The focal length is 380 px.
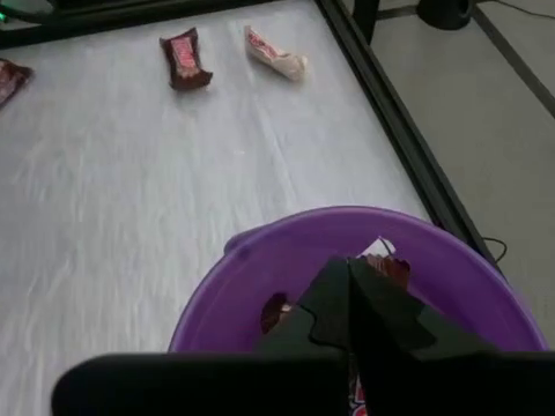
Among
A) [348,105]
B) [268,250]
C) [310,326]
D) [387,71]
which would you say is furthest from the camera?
[387,71]

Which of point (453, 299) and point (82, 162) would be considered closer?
point (453, 299)

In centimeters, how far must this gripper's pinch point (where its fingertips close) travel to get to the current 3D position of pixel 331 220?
6.6

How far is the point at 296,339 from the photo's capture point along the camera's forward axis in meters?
0.061

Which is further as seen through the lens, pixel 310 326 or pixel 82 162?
pixel 82 162

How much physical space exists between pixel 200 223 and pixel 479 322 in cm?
20.9

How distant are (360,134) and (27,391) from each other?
0.309 meters

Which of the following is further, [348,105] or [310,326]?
[348,105]

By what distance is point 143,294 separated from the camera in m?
0.276

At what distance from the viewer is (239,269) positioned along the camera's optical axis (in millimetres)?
169

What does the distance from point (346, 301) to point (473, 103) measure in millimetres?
1654

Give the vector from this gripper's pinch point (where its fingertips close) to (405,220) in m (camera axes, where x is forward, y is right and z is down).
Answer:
(0.057, 0.037, -0.014)

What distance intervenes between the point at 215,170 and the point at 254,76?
0.383 ft

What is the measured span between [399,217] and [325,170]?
160 millimetres

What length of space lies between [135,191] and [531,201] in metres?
1.352

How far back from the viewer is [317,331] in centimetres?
6.4

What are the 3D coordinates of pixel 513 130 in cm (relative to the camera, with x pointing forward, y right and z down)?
(138.5, 92.4, -30.6)

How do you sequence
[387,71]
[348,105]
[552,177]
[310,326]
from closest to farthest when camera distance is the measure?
[310,326]
[348,105]
[552,177]
[387,71]

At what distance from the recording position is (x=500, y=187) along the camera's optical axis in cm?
126.2

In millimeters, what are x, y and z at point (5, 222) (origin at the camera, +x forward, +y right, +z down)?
(312, -212, 11)

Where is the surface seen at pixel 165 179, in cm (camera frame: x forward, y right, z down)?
(32.4, -9.2, -2.4)

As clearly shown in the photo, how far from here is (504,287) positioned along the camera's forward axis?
14.7 centimetres

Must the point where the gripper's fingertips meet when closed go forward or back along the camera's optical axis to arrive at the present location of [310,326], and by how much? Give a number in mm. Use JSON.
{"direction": "back", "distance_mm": 42}

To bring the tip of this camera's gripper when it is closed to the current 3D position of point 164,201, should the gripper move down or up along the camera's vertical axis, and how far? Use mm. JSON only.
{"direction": "up", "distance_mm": 24}

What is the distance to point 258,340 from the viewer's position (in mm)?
209

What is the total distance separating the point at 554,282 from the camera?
1087mm

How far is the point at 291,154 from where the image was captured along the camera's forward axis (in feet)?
1.085
